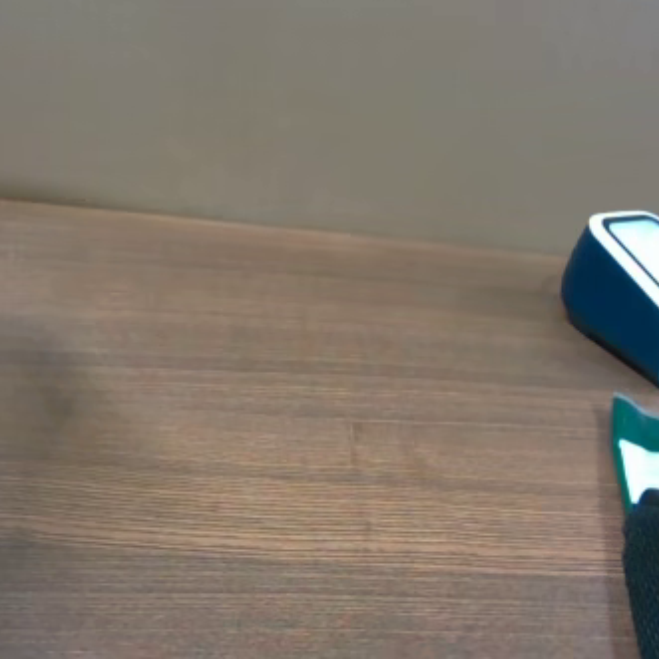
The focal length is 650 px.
The z-distance from the camera to the white barcode scanner is 448 mm.
Relative to the gripper, the white barcode scanner is on the right.
